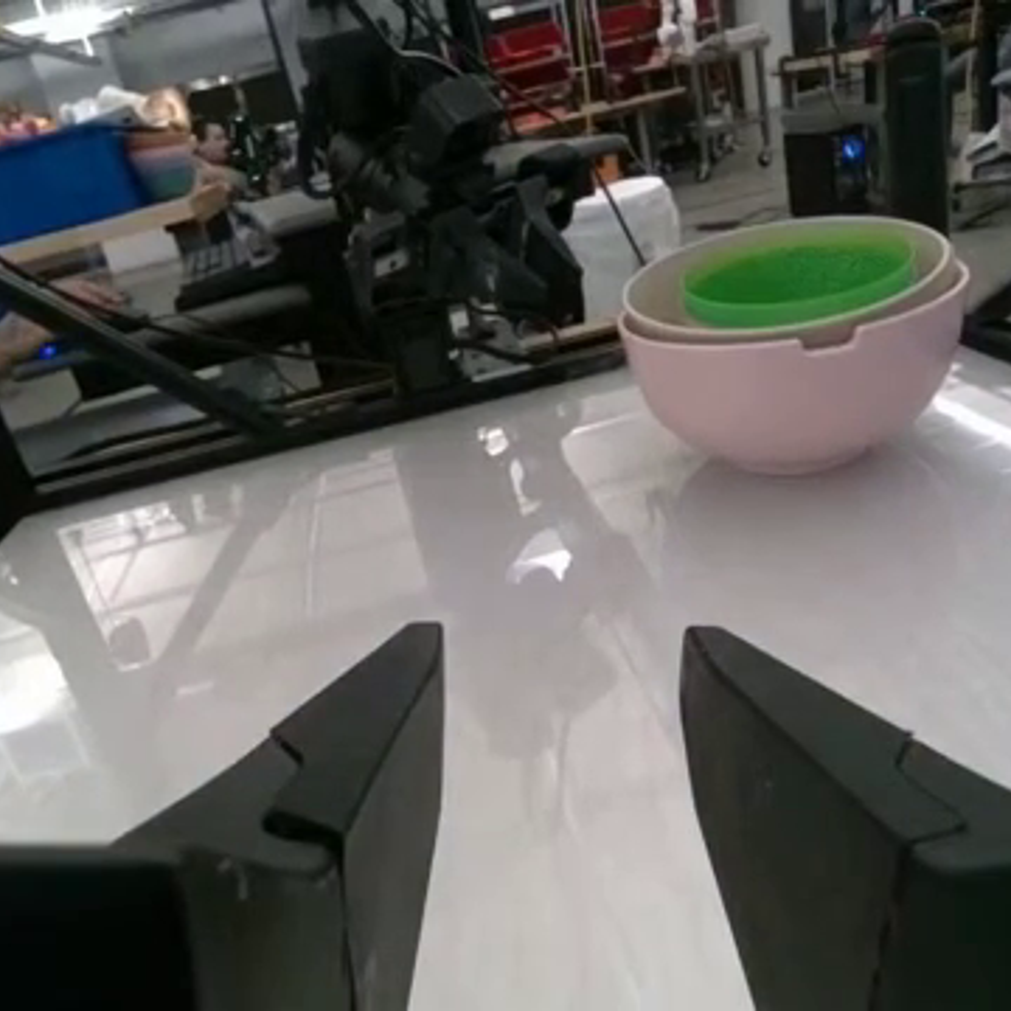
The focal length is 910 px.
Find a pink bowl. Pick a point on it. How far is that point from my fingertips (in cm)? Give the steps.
Where the fingertips would meet: pixel (554, 664), depth ~ 10.9 cm
Pink bowl: pixel (782, 405), depth ~ 47.1 cm
Ahead = object depth - fingertip depth = 47.1 - 10.9 = 36.2 cm
Right of the fingertips ~ 15.4 cm
Down from the fingertips ~ -7.2 cm
Total distance = sqrt(ahead**2 + right**2 + down**2) = sqrt(36.2**2 + 15.4**2 + (-7.2)**2) = 40.0 cm
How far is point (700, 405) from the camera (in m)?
0.498
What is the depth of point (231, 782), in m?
0.066
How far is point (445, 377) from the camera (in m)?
0.790
